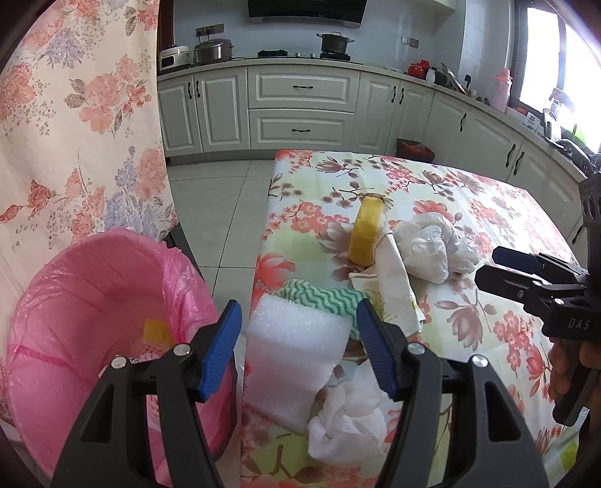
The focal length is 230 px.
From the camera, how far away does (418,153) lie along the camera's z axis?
134.6cm

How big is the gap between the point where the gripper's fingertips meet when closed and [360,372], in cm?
7.1

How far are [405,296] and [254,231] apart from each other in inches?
41.19

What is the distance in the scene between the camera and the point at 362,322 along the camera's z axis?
112mm

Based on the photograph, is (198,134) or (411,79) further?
(198,134)

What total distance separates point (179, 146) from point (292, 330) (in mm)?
1876

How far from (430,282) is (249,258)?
889 mm

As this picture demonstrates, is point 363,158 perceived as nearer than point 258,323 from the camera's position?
No

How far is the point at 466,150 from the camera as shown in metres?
1.010

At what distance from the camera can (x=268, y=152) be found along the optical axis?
1623 mm

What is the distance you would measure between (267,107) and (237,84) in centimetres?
26.8

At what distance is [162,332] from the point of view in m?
0.181

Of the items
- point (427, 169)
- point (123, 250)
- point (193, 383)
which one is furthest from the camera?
point (427, 169)

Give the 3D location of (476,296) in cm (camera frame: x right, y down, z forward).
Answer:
(21.2, 5.9, 21.3)

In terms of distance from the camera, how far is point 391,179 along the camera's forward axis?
0.375 metres

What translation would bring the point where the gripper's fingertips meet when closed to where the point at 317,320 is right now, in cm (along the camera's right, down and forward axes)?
(1.0, 0.3, -1.3)

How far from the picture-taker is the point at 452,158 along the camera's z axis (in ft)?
3.824

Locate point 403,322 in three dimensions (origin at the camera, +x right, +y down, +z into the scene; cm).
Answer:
(7.9, 5.6, 15.5)

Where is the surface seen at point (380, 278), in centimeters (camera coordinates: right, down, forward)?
(6.7, 2.6, 18.1)

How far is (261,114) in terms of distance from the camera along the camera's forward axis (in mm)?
1392

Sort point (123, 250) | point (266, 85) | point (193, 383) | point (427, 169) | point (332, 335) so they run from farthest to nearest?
point (266, 85) → point (427, 169) → point (123, 250) → point (332, 335) → point (193, 383)

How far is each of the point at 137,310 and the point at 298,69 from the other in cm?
154.2

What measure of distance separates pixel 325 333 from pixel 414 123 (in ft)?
5.945

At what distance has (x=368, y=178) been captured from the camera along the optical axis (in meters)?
0.370

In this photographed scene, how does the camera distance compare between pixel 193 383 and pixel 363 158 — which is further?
pixel 363 158

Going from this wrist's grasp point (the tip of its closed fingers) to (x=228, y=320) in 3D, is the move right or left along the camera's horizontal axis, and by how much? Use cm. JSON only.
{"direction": "left", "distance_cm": 3.3}

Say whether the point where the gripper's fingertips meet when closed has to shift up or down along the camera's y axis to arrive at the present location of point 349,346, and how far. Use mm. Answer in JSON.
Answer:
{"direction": "down", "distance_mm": 51}
